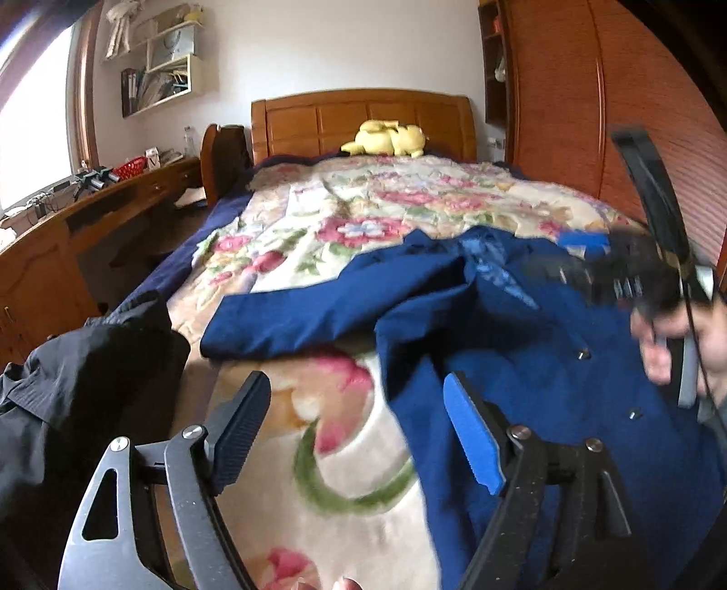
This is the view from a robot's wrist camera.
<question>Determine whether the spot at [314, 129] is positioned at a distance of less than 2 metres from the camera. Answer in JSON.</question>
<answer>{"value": true}</answer>
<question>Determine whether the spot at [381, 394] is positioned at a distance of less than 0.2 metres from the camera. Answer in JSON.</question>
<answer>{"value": false}</answer>
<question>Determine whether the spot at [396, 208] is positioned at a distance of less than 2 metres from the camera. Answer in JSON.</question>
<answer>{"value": true}</answer>
